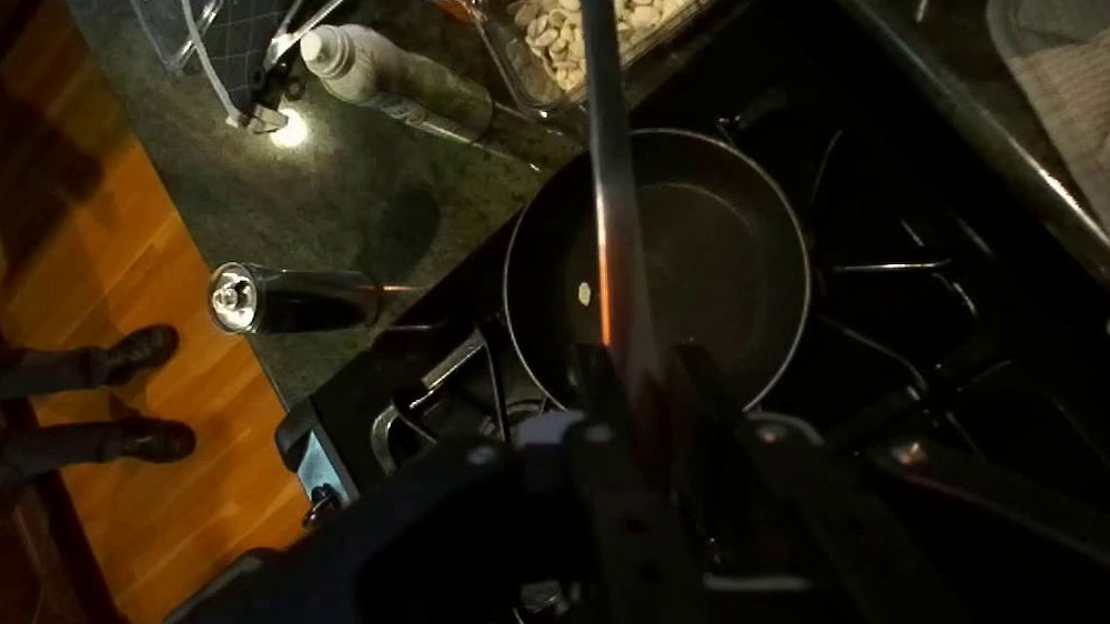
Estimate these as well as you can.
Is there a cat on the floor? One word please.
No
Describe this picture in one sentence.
A wrist or gripper camera looks down at a dark round pan on a black gas stove, with a white bottle and a clear container of pale nut-like pieces on the counter and someone's feet on the wood floor.
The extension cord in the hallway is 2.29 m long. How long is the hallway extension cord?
2.29 m
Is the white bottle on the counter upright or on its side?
It looks like it's lying on its side.
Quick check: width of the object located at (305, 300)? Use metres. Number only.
0.050
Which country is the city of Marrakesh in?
Marrakesh is in Morocco.
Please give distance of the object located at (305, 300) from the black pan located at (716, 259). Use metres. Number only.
0.326
